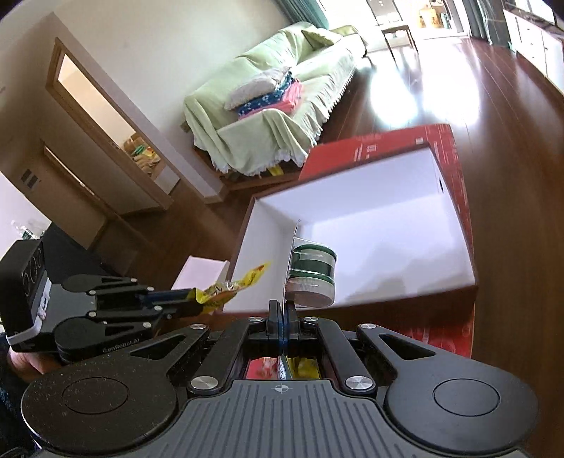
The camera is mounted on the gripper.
The green carded pack at (309, 275) sits 0.14 m from the camera.
The depth gap between the surface at (477, 141) and the farther surface at (164, 241) is 1.19 m.
The distance from the camera to the surface at (244, 60) is 1.88 m.
The surface at (337, 53) sits 2.12 m from the camera.
